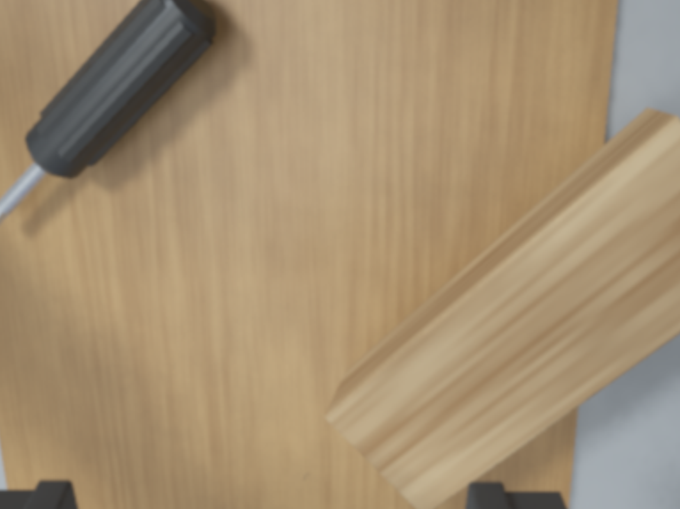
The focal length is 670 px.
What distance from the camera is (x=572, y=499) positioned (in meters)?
0.212

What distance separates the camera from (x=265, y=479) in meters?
0.232

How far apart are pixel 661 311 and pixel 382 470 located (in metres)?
0.082

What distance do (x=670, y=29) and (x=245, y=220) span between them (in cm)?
12.7

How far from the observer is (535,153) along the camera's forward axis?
7.26 inches

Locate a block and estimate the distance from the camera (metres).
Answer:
[558, 309], 0.162 metres

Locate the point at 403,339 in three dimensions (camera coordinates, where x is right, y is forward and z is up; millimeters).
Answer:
(17, 183, -23)

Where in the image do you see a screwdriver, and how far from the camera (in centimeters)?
[114, 87], 18.4 centimeters

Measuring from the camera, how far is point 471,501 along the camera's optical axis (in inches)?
4.46

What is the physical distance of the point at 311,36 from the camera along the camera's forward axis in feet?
0.619

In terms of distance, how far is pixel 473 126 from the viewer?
18.6cm

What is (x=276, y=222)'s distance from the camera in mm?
206

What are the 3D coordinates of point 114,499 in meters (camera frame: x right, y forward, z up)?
(-0.085, 0.250, -0.092)

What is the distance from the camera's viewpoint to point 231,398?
226mm
